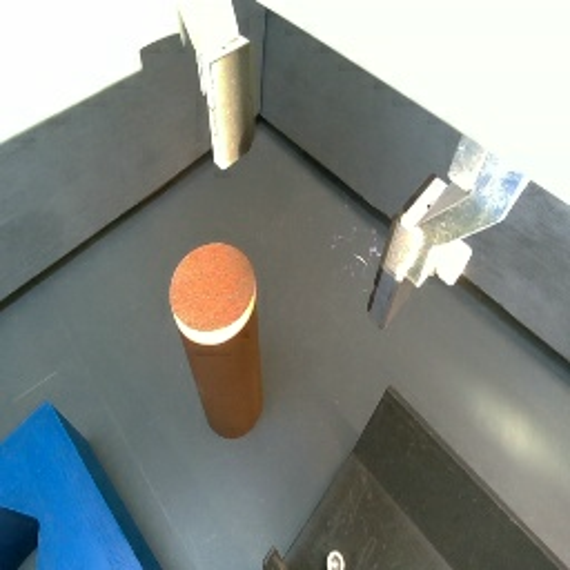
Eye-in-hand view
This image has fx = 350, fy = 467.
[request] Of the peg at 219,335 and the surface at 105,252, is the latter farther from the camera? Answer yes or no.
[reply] Yes
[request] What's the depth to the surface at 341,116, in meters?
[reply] 0.328 m
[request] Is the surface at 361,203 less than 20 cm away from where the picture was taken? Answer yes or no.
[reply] No
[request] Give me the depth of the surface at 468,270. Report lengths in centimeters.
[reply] 28.6 cm
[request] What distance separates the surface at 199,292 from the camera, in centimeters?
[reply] 16.2 cm
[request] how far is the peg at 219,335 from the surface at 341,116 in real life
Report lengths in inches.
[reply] 9.3 in
